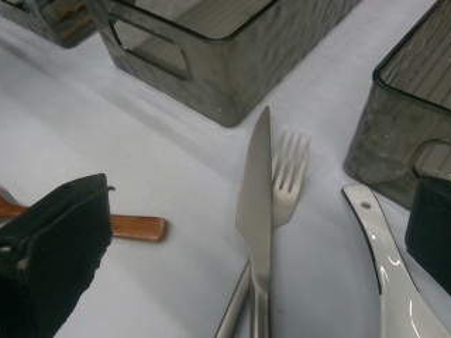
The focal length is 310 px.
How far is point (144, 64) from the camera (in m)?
0.247
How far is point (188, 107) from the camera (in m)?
0.251
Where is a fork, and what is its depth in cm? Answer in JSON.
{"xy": [289, 162], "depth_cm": 21.1}
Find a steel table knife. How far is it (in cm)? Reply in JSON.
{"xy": [252, 224], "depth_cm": 17.8}
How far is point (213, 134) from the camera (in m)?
0.233
